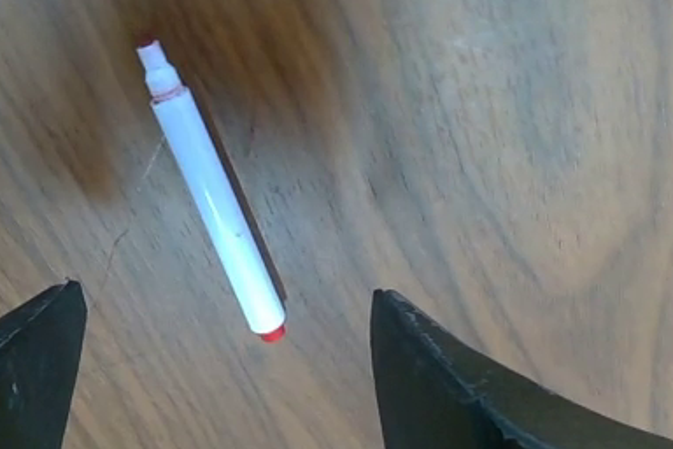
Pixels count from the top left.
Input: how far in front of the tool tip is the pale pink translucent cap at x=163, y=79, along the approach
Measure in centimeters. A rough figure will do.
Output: 4cm
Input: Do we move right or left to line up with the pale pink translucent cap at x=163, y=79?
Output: Left
